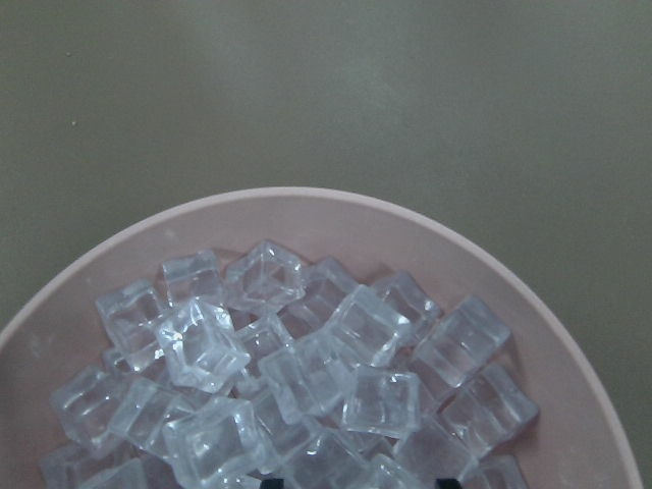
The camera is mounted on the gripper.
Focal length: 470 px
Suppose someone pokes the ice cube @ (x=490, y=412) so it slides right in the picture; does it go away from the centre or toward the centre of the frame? away from the centre
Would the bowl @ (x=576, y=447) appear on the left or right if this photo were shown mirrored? left
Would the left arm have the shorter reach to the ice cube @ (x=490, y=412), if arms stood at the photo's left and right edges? no
